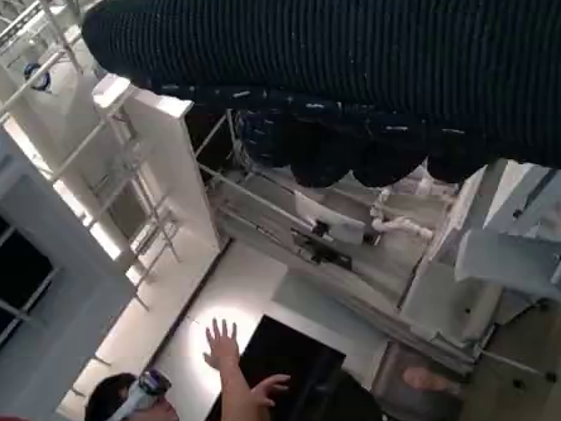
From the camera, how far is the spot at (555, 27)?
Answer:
roughly 2.5in
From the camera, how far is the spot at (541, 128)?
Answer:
roughly 2.7in
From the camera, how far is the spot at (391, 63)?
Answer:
roughly 2.9in
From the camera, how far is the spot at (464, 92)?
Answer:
roughly 2.8in
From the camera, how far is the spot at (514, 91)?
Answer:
roughly 2.6in
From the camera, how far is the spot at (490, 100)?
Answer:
roughly 2.7in
